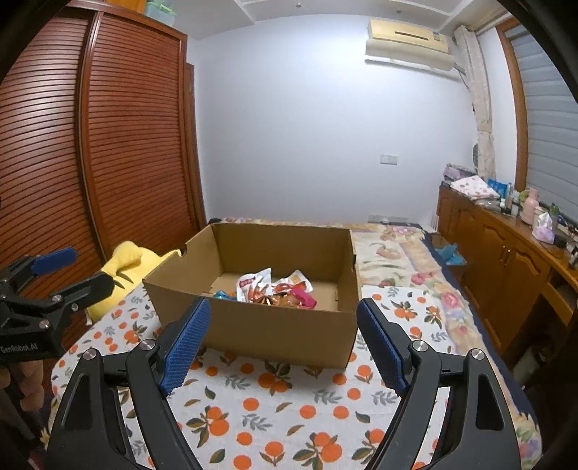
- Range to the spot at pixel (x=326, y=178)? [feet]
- 6.8 feet
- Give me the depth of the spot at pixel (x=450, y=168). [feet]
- 5.2 feet
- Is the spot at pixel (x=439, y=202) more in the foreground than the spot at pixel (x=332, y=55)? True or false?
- false
